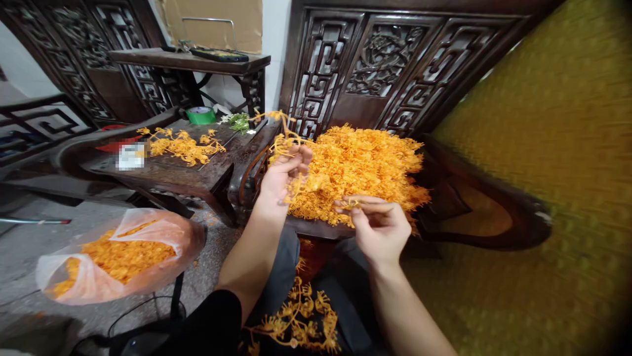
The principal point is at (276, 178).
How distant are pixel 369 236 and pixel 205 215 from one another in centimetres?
83.0

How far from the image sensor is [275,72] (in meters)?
0.57

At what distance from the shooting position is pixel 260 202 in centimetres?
26.4

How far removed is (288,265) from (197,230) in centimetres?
48.1

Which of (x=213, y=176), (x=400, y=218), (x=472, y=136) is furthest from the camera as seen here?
(x=472, y=136)

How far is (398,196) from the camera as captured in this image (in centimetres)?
45.2

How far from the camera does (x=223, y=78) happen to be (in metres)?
0.62

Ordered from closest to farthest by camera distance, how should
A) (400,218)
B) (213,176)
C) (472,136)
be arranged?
(400,218), (213,176), (472,136)

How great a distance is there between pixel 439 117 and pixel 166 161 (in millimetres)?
914

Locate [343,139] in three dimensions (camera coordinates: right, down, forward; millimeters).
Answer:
(210, -161, 485)

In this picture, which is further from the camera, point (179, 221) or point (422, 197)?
point (179, 221)

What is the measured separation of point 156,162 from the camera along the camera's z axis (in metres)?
0.44

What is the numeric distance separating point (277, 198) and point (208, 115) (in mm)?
579

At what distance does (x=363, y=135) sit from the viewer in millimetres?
468

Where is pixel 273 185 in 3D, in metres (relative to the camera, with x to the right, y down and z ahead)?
(-0.005, 0.015, 0.257)

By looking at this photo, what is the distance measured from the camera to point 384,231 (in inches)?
8.63

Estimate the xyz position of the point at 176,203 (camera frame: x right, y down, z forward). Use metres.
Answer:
(-0.454, 0.150, 0.699)

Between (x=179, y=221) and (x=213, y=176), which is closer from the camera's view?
(x=213, y=176)

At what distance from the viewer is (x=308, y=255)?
0.56 meters

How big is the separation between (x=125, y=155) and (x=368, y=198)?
574 mm

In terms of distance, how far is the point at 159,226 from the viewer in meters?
0.54

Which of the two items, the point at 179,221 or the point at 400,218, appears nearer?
the point at 400,218

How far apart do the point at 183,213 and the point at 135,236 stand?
0.760ft
